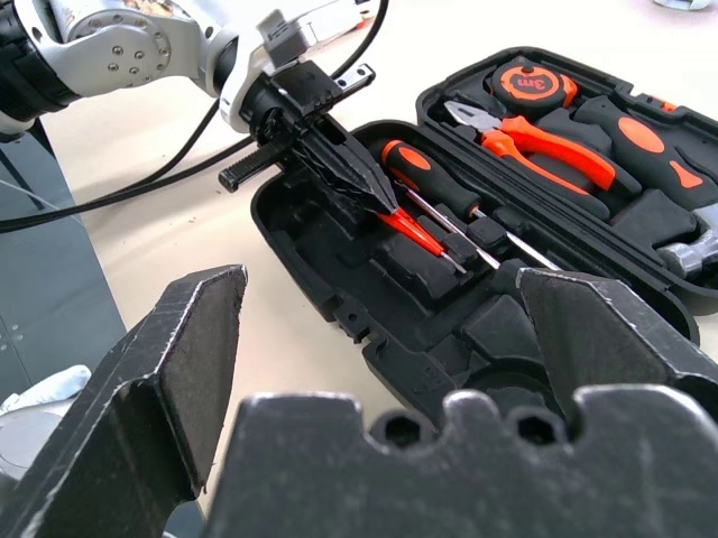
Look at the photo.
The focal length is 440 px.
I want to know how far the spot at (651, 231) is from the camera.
Around 10.2in
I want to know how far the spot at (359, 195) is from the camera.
Around 10.7in
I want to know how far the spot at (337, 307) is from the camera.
Around 9.7in
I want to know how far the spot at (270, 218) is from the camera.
Around 11.6in
